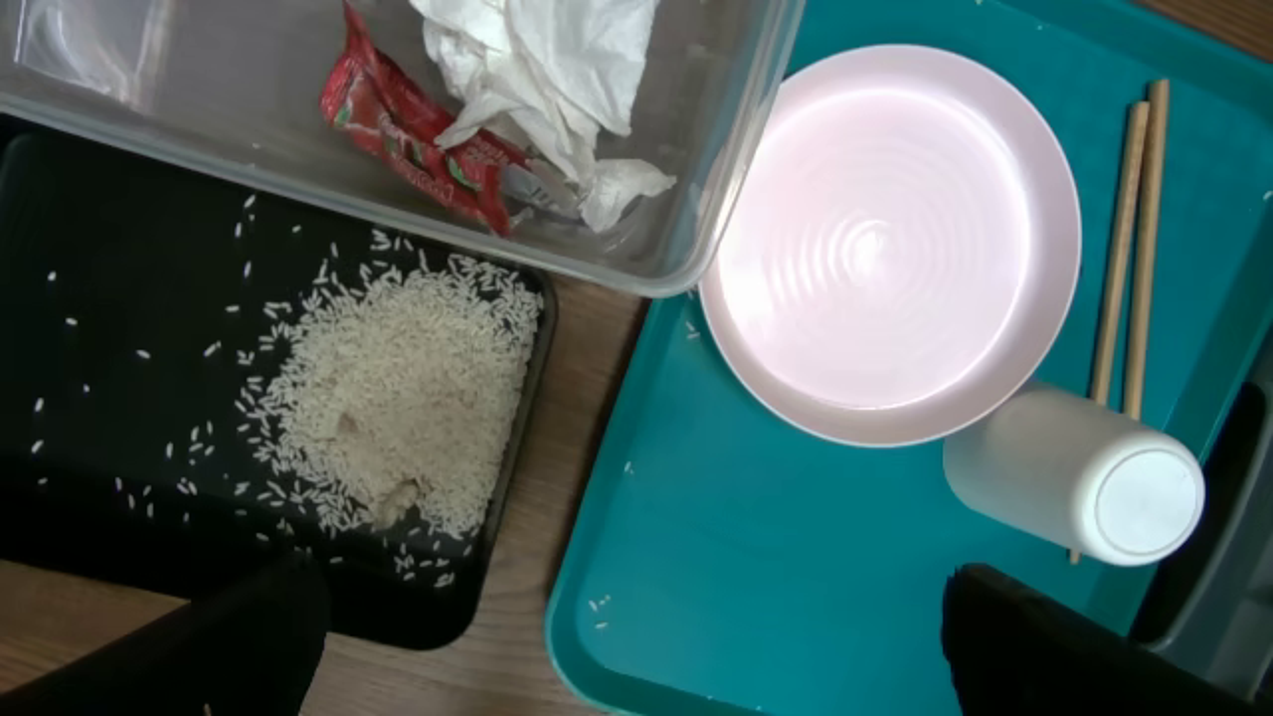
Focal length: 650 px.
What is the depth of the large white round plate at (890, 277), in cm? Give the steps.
Actual size ≈ 18.8 cm
Edge pixels: (827, 436), (978, 66)
Apparent size = √((978 - 827)² + (436 - 66)²) = 400 px
Depth = focal length × actual size / apparent size = 650 × 18.8 / 400 = 30.6 cm
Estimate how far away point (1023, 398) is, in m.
0.312
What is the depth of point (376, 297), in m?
0.304
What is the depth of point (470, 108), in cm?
23.9
